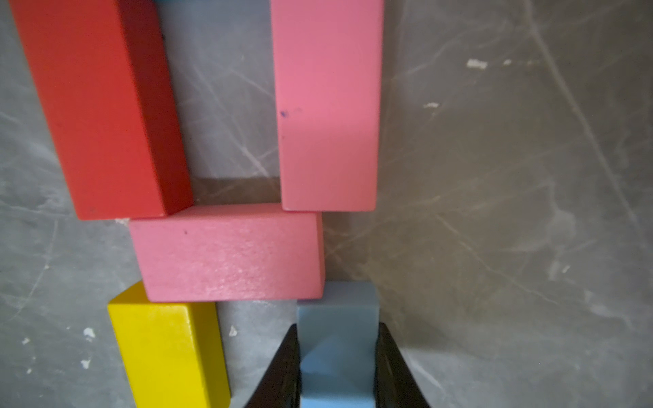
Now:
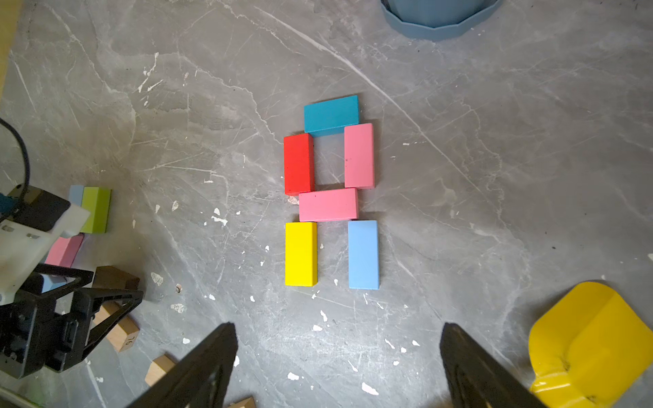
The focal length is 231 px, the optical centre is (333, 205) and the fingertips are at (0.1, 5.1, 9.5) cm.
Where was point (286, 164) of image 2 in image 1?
[55, 122]
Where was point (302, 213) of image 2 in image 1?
[151, 280]
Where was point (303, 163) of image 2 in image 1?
[126, 121]
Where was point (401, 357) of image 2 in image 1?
out of view
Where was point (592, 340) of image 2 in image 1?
out of view
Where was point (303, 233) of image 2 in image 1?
[165, 331]
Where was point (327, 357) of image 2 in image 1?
out of view
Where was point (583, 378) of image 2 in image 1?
out of view
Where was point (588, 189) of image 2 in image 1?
out of view
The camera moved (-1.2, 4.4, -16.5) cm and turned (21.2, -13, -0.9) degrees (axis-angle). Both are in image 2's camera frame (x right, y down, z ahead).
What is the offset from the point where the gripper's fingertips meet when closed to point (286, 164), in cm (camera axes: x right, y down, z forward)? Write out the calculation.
In image 1: (55, 122)
Lens distortion: small
Corrected for the turn = (55, 122) rotated by (-21.2, 13, 0.9) degrees = (167, 215)
Disparity in x = 167 - 286 = -119 px
Pixels from centre = 167 - 333 = -166 px
Depth = (focal length * move right - pixels from centre * move ahead) / disparity = (231 * (-1.2) - (-166) * (-16.5)) / (-119) = (-277.2 - 2739) / (-119) = -3016.2 / (-119) = 25.3 cm
Right of the camera ~ -5.2 cm
Down from the camera ~ -4.2 cm
Offset = (right, down, depth) - fingertips = (-5.2, -4.2, 25.3) - (0.1, 5.1, 9.5) = (-5.3, -9.3, 15.8) cm
Is that point where the fingertips would close? no
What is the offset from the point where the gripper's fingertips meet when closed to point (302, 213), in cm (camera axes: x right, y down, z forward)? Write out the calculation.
In image 1: (151, 280)
Lens distortion: small
Corrected for the turn = (151, 280) rotated by (-21.2, 13, 0.9) degrees = (197, 368)
Disparity in y = 368 - 213 = 155 px
Pixels from centre = 368 - 205 = 163 px
Depth = (focal length * move down - pixels from centre * move ahead) / disparity = (231 * 4.4 - 163 * (-16.5)) / 155 = (1016.4 - (-2689.5)) / 155 = 3705.9 / 155 = 23.9 cm
Right of the camera = (x - centre x) * depth / focal length = (302 - 333) * 23.9 / 231 = -3.2 cm
Down from the camera = (y - centre y) * depth / focal length = (213 - 205) * 23.9 / 231 = 0.8 cm
Offset = (right, down, depth) - fingertips = (-3.2, 0.8, 23.9) - (0.1, 5.1, 9.5) = (-3.3, -4.3, 14.4) cm
Is that point where the fingertips would close? no
